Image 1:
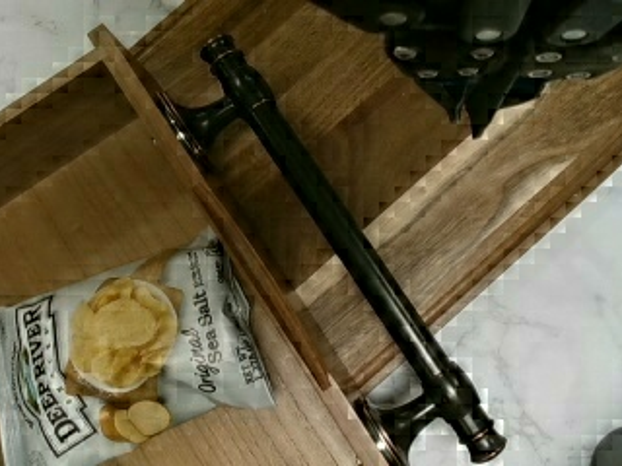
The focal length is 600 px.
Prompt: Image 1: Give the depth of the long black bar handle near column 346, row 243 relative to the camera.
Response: 36.8 centimetres

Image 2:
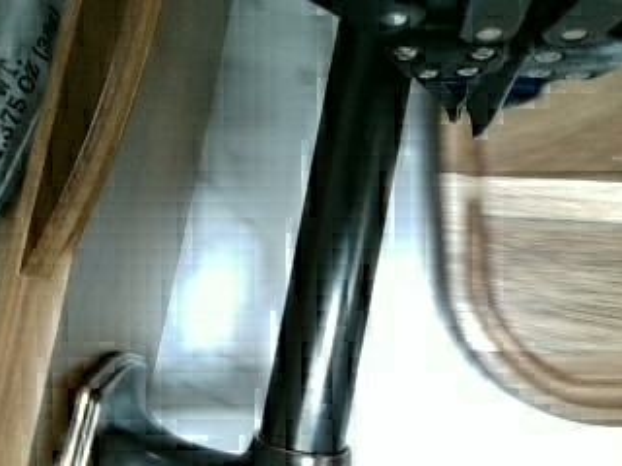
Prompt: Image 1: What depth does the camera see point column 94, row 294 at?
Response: 38.8 centimetres

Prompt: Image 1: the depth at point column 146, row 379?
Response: 37.7 centimetres

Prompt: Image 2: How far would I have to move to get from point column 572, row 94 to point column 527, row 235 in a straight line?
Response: 5.6 centimetres

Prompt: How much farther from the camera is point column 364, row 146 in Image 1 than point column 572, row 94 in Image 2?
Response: 22.6 centimetres

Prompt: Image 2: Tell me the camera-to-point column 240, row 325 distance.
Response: 22.5 centimetres

